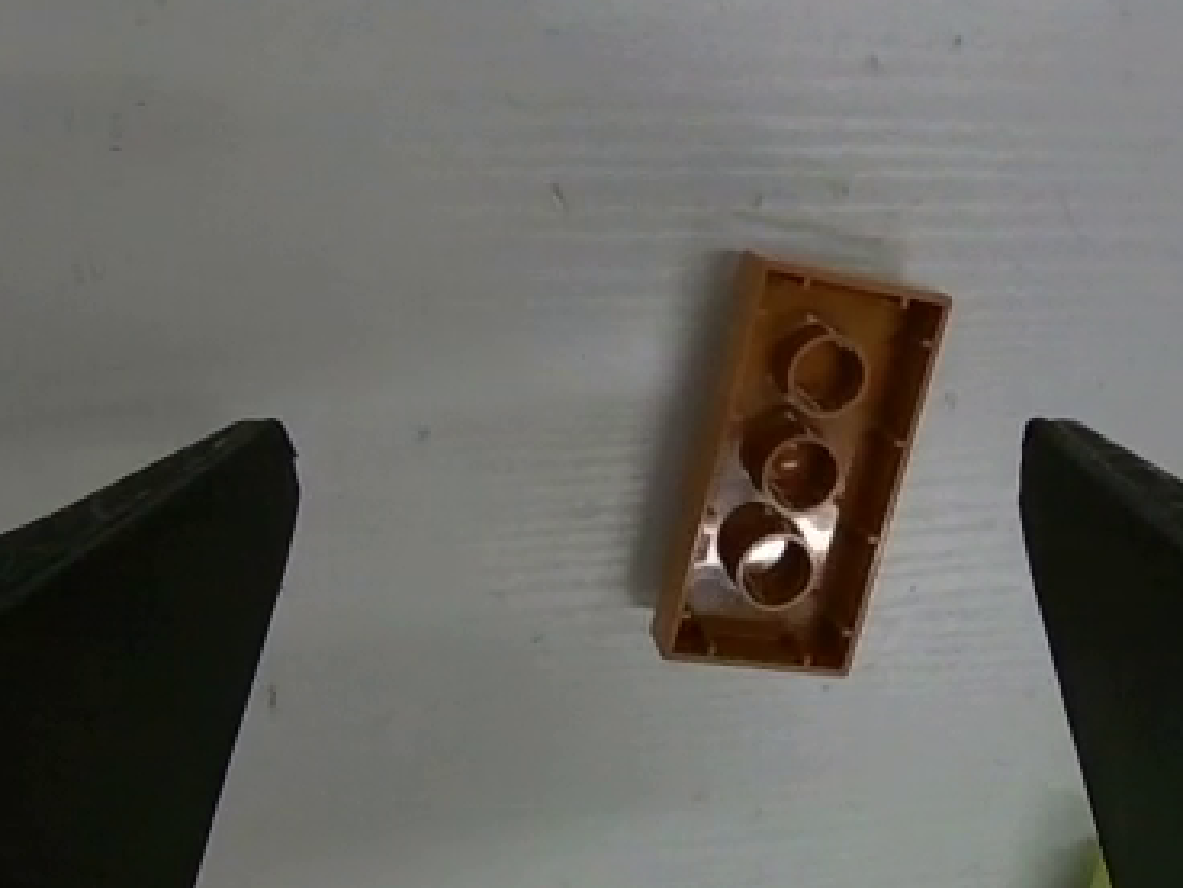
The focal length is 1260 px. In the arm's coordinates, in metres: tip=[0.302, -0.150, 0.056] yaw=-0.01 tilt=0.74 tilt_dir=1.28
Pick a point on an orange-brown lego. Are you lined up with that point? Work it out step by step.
Orange-brown lego: at (792, 487)
Spot straight below the gripper: (586, 367)
Gap right in the image ≈ 0.031 m
Gap up in the image ≈ -0.020 m
Image right, in the arm's axes = (cos(yaw), sin(yaw)) = (cos(-0.01), sin(-0.01)) = (1.000, -0.010)
Image up, in the arm's axes = (-sin(yaw), cos(yaw)) = (0.010, 1.000)
Move = gap right × image right + gap up × image up = 0.031 × (1.000, -0.010) + (-0.020) × (0.010, 1.000) = (0.031, -0.020) m
New position = tip + move = (0.302, -0.150) + (0.031, -0.020) = (0.333, -0.170) m
Length of the move = √(0.031² + (-0.020)²) = 0.037 m
Lined up (within 0.02 m)? 0.037 ≥ 0.02, so no
